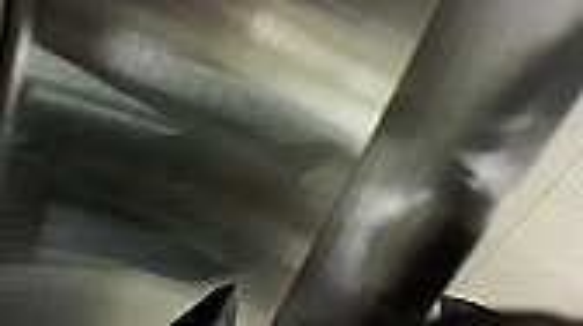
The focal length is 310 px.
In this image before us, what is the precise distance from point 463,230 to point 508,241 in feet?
2.356

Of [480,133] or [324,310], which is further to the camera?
[324,310]

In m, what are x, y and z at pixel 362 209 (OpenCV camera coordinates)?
(0.031, 0.020, 0.134)

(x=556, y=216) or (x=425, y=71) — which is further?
(x=556, y=216)

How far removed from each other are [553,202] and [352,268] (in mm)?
722

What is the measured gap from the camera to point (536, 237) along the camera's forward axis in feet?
2.155

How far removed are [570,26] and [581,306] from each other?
0.782 m

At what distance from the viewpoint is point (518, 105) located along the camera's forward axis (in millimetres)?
115

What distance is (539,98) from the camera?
0.117 m

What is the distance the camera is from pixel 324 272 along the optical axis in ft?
0.462

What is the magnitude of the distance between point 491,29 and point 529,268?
0.742 metres

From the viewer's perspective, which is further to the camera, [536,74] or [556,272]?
[556,272]

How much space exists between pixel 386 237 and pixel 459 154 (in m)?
0.042

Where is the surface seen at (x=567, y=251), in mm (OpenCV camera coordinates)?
(549, 176, 621)

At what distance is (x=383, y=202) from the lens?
12.7 centimetres

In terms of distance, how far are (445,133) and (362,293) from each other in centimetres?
7.2

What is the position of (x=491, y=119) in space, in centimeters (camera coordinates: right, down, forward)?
(7.3, -1.6, 11.5)

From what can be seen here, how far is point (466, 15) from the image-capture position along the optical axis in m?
0.118

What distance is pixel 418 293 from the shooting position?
0.123 metres

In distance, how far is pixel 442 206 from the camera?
0.383 ft

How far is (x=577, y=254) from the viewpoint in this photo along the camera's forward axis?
612mm

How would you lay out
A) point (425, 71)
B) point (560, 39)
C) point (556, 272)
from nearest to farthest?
point (560, 39)
point (425, 71)
point (556, 272)

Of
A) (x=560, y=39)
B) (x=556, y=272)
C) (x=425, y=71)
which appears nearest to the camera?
(x=560, y=39)
